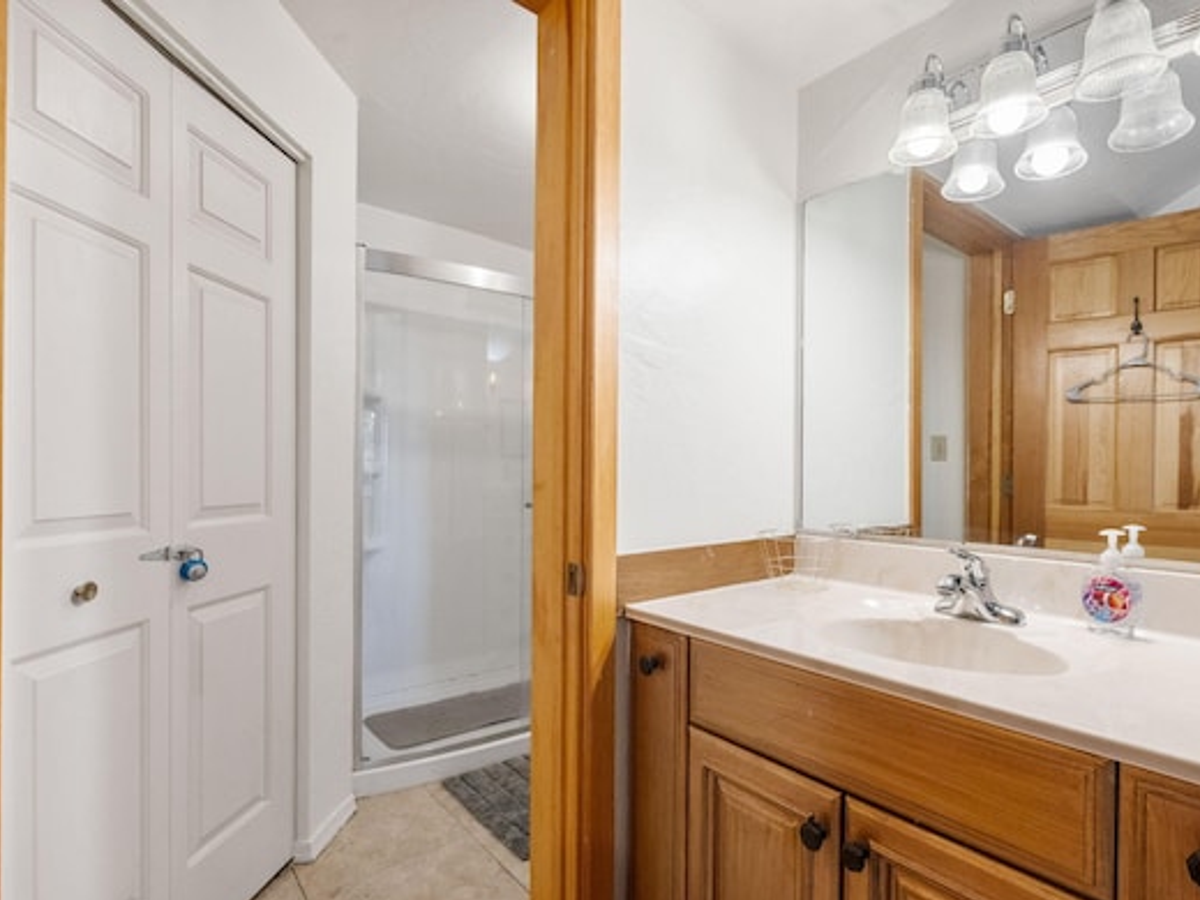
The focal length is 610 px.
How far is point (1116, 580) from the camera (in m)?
1.001
